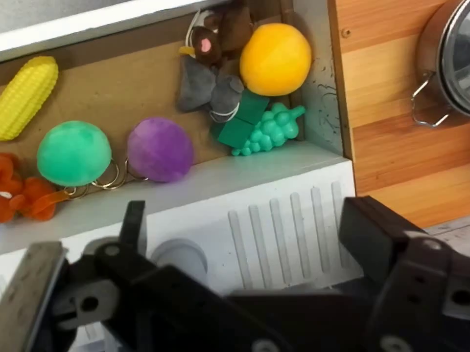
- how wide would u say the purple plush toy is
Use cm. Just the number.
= 6.5
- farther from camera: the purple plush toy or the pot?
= purple plush toy
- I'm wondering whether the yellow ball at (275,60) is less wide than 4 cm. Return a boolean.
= False
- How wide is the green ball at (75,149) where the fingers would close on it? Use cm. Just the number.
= 6.6
